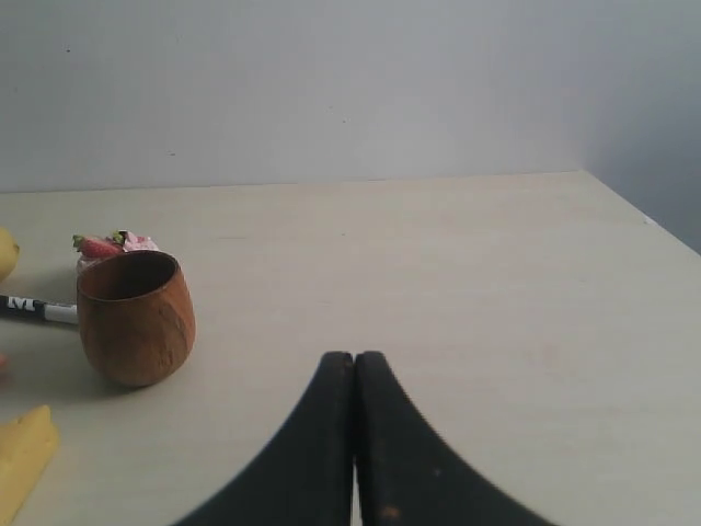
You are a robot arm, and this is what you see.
Which sits further from the lens, the surface at (555,54) or the surface at (500,364)?

The surface at (555,54)

When you look at this picture and think about how far things are from the camera, which would you say is nearer, the surface at (467,434) or the surface at (541,117)?

The surface at (467,434)

depth from camera for the surface at (31,350)

41.2 centimetres

